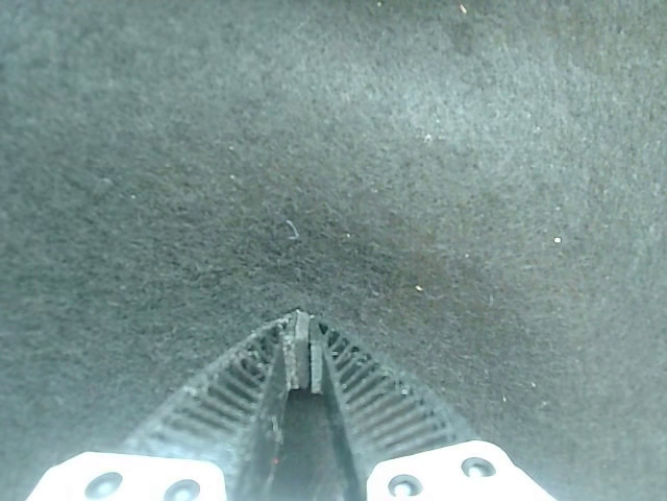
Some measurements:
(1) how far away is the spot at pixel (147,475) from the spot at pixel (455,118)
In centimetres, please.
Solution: 11.0 centimetres
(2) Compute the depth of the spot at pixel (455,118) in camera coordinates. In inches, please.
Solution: 5.1 inches
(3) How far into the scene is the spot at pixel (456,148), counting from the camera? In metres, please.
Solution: 0.129 metres
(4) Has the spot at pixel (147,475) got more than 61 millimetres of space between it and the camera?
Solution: yes
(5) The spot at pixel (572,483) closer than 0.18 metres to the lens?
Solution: yes
